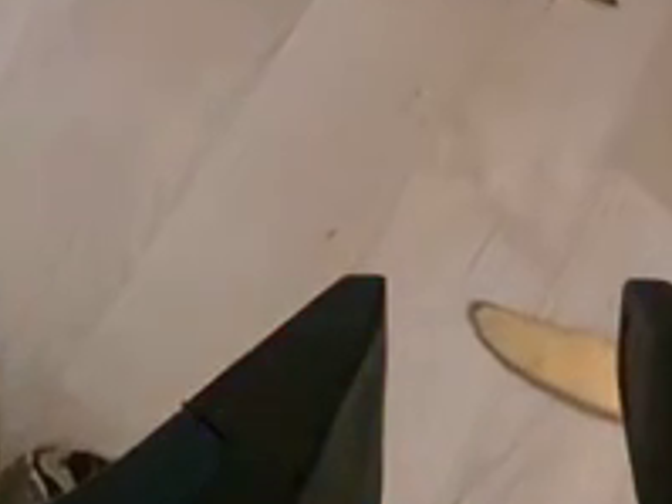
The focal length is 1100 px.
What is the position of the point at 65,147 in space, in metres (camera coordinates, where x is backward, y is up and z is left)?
(-0.253, 0.024, 0.062)

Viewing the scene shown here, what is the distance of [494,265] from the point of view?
29.5 cm

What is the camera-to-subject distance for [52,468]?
0.791 feet

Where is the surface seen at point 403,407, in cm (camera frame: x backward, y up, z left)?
(-27.9, -3.8, -1.7)

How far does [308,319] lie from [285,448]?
0.082 feet

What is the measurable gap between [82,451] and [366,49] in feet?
0.40

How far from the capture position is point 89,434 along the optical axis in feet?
0.81

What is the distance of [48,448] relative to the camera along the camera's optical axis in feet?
0.80

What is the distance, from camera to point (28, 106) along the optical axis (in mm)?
250

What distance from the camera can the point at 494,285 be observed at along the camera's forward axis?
0.965 feet

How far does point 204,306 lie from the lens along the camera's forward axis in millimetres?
261

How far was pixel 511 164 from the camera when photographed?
0.30 metres

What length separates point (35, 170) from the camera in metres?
0.25

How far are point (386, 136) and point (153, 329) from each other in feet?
0.26

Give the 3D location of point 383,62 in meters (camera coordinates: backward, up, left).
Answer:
(-0.289, 0.051, -0.013)

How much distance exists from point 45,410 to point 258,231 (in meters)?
0.06
